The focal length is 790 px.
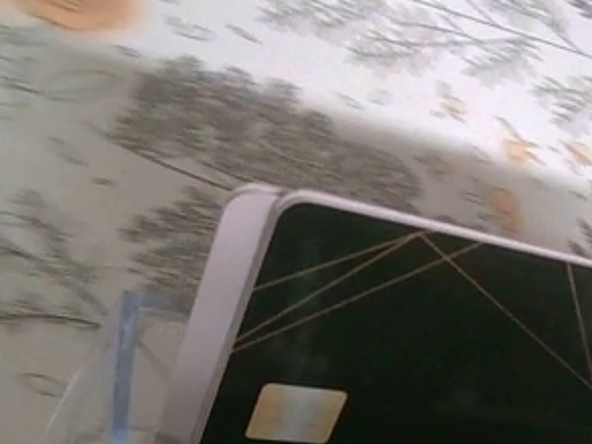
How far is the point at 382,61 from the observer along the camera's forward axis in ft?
0.88

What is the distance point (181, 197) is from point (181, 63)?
4.3 cm

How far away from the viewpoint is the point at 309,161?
236 millimetres

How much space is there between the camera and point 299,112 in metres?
0.24

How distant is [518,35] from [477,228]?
98mm

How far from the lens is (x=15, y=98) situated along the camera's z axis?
20.9 cm

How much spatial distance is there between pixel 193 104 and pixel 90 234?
0.05m

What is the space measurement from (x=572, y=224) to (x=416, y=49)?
0.08m

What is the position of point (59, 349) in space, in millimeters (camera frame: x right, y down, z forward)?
(-52, 29, 183)

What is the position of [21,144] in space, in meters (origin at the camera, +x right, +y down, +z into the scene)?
(-0.065, -0.018, 0.203)

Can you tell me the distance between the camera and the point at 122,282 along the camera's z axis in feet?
0.64

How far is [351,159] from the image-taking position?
243 millimetres

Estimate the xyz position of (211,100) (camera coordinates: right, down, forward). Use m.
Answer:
(-0.023, -0.034, 0.232)

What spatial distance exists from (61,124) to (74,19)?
3.4 cm

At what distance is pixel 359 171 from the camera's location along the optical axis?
0.24 metres

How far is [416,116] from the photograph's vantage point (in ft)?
0.86

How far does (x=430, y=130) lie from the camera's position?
26.3 cm

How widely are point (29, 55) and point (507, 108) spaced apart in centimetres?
15.8
